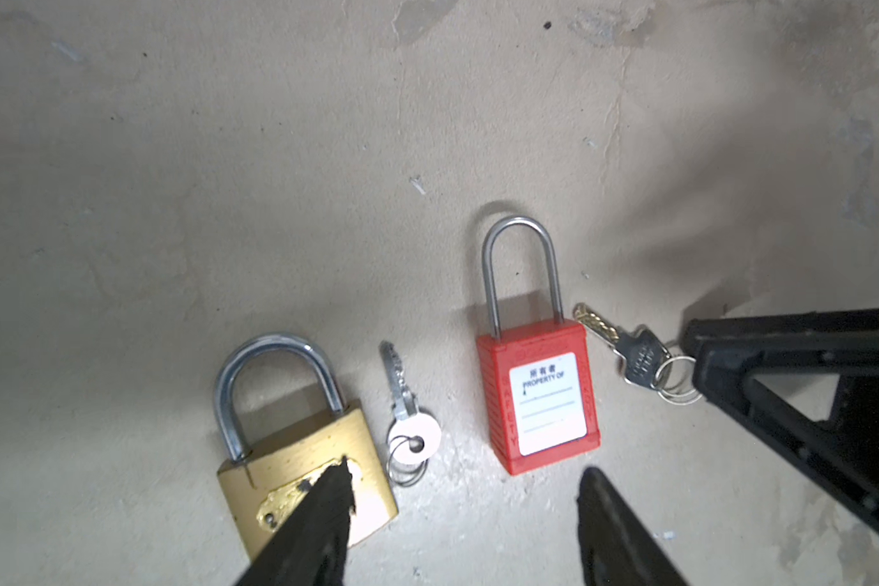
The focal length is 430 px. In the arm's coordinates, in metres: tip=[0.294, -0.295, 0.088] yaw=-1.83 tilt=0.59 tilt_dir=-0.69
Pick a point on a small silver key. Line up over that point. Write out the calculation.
Small silver key: at (407, 409)
Spot straight below the gripper: (410, 404)
Offset right in the picture: about 0.000 m
Offset up in the picture: about -0.002 m
Picture right, in the arm's axes = (cos(yaw), sin(yaw)) = (cos(-1.83), sin(-1.83)) = (-0.256, -0.967)
Picture up, in the arm's axes = (-sin(yaw), cos(yaw)) = (0.967, -0.256)
Move = offset right * picture right + offset up * picture up = 0.000 * (-0.256, -0.967) + (-0.002) * (0.967, -0.256) = (-0.002, 0.001) m
New position = tip + move = (0.294, -0.295) + (-0.002, 0.001) = (0.292, -0.294) m
Distance to move = sqrt((-0.002)^2 + 0.001^2) = 0.002 m
Already lined up (within 0.02 m)? 0.002 < 0.02, so yes
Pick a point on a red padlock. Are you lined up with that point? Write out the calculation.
Red padlock: at (538, 403)
Spot straight below the gripper: (410, 404)
Offset right in the picture: about 0.045 m
Offset up in the picture: about 0.001 m
Picture right, in the arm's axes = (cos(yaw), sin(yaw)) = (cos(-1.83), sin(-1.83)) = (-0.256, -0.967)
Picture up, in the arm's axes = (-sin(yaw), cos(yaw)) = (0.967, -0.256)
Move = offset right * picture right + offset up * picture up = 0.045 * (-0.256, -0.967) + 0.001 * (0.967, -0.256) = (-0.011, -0.044) m
New position = tip + move = (0.294, -0.295) + (-0.011, -0.044) = (0.283, -0.339) m
Distance to move = sqrt((-0.011)^2 + (-0.044)^2) = 0.045 m
Lined up (within 0.02 m)? 0.045 >= 0.02, so no
